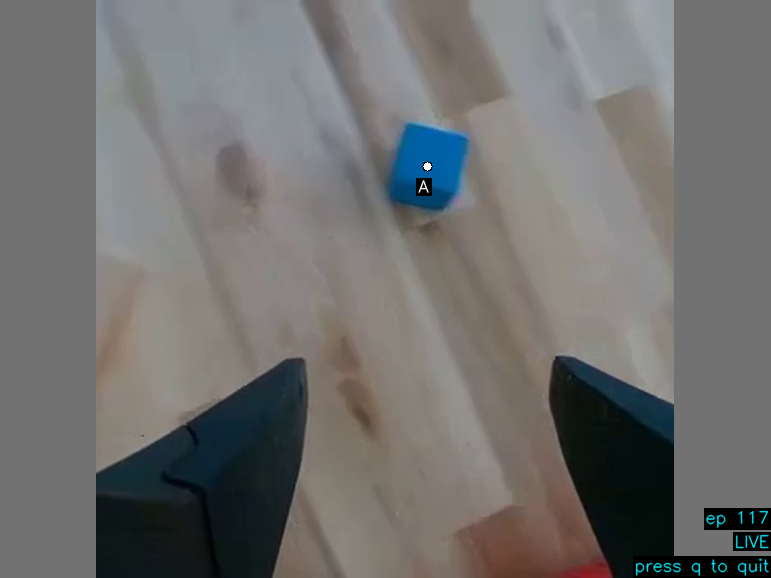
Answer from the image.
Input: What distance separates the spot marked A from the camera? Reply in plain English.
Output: Somewhere near 243 mm.
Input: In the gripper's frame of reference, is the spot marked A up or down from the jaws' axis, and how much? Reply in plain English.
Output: Moving 25 mm up aligns it.
